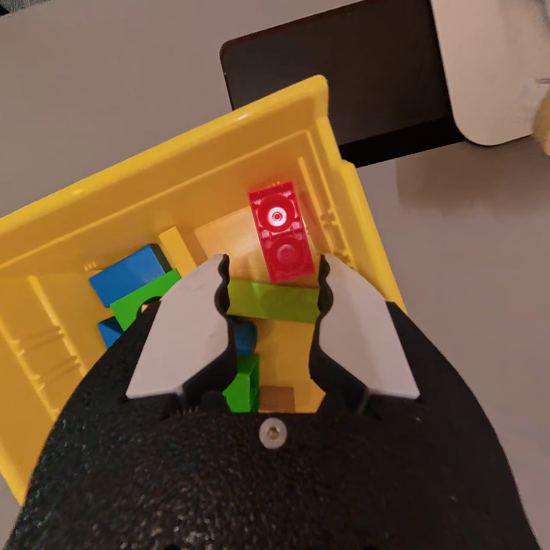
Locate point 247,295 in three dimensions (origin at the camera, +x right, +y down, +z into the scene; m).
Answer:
(-0.022, 0.016, 0.186)

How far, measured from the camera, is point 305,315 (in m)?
0.19

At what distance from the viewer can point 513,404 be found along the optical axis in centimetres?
20.8

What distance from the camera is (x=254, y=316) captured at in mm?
188

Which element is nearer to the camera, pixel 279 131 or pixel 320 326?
pixel 320 326

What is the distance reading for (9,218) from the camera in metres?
0.10

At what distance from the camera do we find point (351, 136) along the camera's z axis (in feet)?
0.61

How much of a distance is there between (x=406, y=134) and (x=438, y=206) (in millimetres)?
64

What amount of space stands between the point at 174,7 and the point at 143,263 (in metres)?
0.20

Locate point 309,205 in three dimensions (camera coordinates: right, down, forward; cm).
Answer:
(2.3, -4.7, 15.8)

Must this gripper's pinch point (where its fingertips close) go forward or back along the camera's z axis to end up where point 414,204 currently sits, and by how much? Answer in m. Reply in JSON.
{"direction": "forward", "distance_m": 0.048}

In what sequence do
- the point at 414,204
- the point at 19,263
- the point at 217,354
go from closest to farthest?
1. the point at 217,354
2. the point at 19,263
3. the point at 414,204

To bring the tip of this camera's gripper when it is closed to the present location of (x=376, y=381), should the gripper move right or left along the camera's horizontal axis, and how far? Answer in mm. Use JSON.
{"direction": "right", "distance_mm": 28}

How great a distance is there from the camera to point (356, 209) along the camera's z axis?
0.10 meters

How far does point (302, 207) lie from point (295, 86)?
10.0 cm

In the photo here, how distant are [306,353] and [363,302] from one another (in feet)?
0.43

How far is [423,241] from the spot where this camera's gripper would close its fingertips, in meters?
0.14

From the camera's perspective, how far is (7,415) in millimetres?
121

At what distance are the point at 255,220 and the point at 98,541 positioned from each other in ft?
0.47

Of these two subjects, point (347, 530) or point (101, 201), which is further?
point (101, 201)

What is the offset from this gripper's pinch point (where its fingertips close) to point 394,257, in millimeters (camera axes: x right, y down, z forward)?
(101, -4, 54)

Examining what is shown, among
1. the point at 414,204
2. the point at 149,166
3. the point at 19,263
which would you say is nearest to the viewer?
the point at 149,166

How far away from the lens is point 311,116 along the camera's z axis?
0.331 ft

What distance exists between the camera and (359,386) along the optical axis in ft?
0.20

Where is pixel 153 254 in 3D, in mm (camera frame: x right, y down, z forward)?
(-97, -16, 185)

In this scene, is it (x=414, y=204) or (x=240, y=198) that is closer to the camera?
(x=240, y=198)
